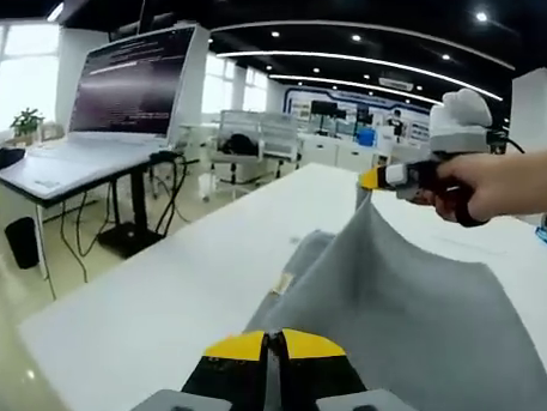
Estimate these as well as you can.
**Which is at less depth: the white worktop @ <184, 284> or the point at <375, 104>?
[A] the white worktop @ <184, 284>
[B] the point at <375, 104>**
A

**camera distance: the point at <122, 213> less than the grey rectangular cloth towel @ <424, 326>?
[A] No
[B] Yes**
A

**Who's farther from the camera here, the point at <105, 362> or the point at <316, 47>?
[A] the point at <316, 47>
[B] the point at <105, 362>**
A

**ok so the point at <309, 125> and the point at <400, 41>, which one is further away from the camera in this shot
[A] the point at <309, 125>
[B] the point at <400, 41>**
A

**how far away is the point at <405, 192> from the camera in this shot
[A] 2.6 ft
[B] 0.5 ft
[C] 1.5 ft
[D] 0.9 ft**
D

